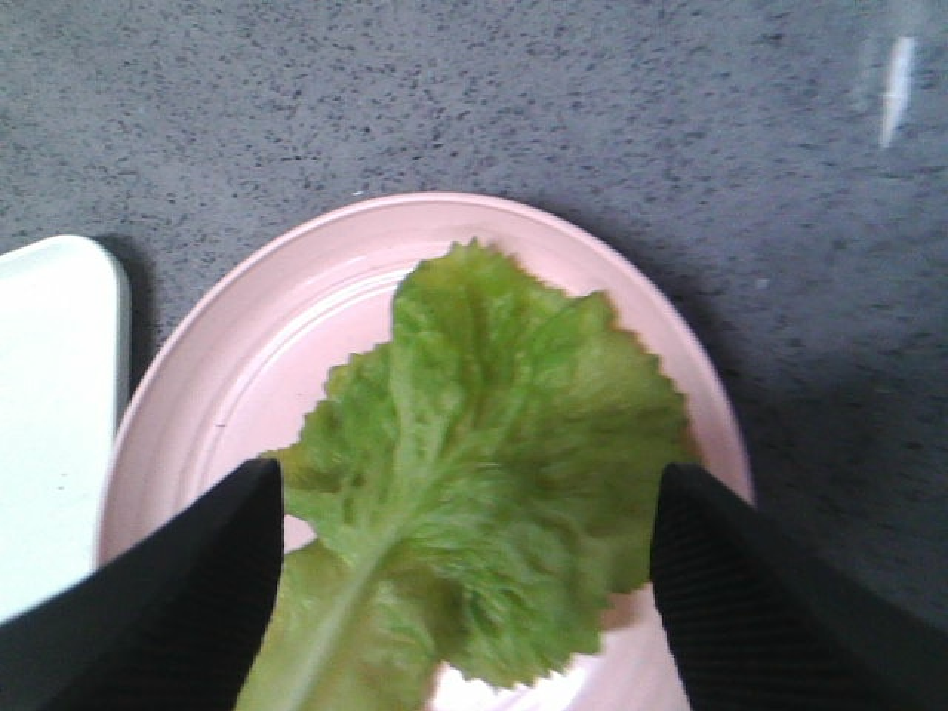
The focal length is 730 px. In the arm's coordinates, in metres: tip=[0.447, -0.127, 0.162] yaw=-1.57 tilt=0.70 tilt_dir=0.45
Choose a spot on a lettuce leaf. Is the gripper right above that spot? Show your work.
Lettuce leaf: at (489, 446)
Spot straight below the gripper: (572, 520)
Gap right in the picture ~ -0.024 m
Gap up in the picture ~ 0.020 m
Picture right, in the arm's axes = (cos(yaw), sin(yaw)) = (cos(-1.57), sin(-1.57)) = (0.001, -1.000)
Picture up, in the arm's axes = (-sin(yaw), cos(yaw)) = (1.000, 0.001)
Move = gap right * picture right + gap up * picture up = -0.024 * (0.001, -1.000) + 0.020 * (1.000, 0.001) = (0.020, 0.024) m
New position = tip + move = (0.447, -0.127) + (0.020, 0.024) = (0.467, -0.103) m
Distance to move = sqrt(0.020**2 + 0.024**2) = 0.031 m
Lined up (within 0.02 m)? 0.031 >= 0.02, so no
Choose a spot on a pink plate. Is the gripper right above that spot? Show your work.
Pink plate: at (194, 402)
Spot straight below the gripper: (572, 520)
Gap right in the picture ~ -0.129 m
Gap up in the picture ~ 0.037 m
Picture right, in the arm's axes = (cos(yaw), sin(yaw)) = (cos(-1.57), sin(-1.57)) = (0.001, -1.000)
Picture up, in the arm's axes = (-sin(yaw), cos(yaw)) = (1.000, 0.001)
Move = gap right * picture right + gap up * picture up = -0.129 * (0.001, -1.000) + 0.037 * (1.000, 0.001) = (0.037, 0.129) m
New position = tip + move = (0.447, -0.127) + (0.037, 0.129) = (0.484, 0.002) m
Distance to move = sqrt(0.037**2 + 0.129**2) = 0.134 m
Lined up (within 0.02 m)? 0.134 >= 0.02, so no
